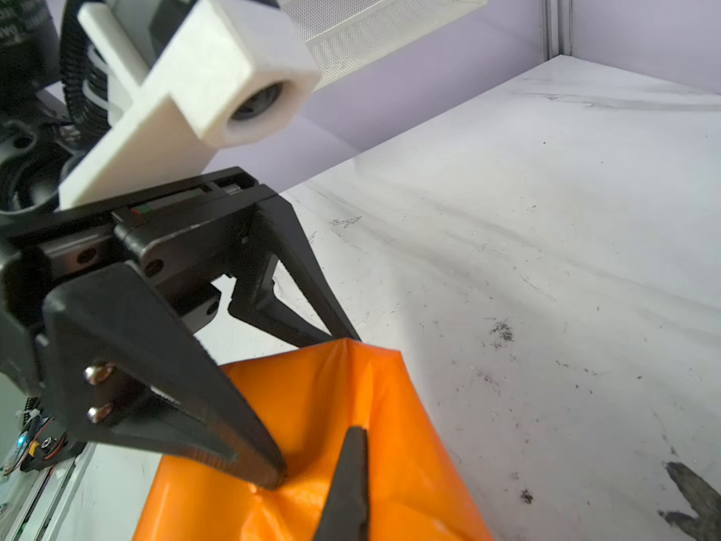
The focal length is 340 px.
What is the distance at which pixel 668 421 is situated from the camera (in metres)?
0.186

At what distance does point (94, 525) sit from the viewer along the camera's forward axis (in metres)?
0.288

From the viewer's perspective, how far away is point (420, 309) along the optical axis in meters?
0.303

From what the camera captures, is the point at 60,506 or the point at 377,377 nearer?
the point at 377,377

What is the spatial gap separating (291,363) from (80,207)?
8.8cm

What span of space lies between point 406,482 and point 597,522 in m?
0.158

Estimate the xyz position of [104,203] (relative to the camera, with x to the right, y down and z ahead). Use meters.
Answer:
(-0.087, -0.021, 0.115)

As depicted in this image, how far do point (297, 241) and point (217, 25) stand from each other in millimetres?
90

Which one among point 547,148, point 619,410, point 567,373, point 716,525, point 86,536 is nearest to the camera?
point 716,525

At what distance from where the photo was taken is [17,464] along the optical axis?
364 mm

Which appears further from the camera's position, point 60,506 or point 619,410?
point 60,506

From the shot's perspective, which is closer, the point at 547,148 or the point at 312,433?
the point at 312,433

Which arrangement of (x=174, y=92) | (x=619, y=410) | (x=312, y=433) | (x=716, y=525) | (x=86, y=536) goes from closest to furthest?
(x=174, y=92), (x=312, y=433), (x=716, y=525), (x=619, y=410), (x=86, y=536)

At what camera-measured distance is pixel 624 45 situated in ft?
1.450

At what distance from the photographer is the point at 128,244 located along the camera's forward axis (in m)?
0.111

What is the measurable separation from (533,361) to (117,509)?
346mm

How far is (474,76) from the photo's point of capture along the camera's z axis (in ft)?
1.857

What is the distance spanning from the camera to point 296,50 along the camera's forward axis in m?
0.091

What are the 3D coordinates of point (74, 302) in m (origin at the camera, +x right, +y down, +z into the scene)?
(-0.075, 0.007, 0.090)

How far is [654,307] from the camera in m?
0.226

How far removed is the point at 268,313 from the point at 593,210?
29.3cm

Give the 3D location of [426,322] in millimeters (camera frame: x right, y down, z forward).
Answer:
(57, 40, 292)

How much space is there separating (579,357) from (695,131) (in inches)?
10.35
